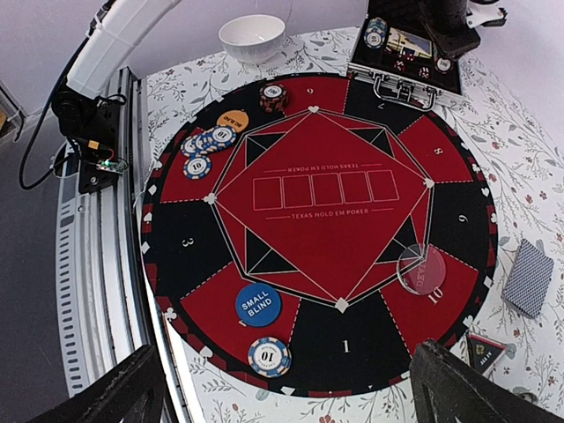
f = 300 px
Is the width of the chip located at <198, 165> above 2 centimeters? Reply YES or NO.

YES

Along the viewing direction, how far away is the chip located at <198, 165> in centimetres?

39.6 centimeters

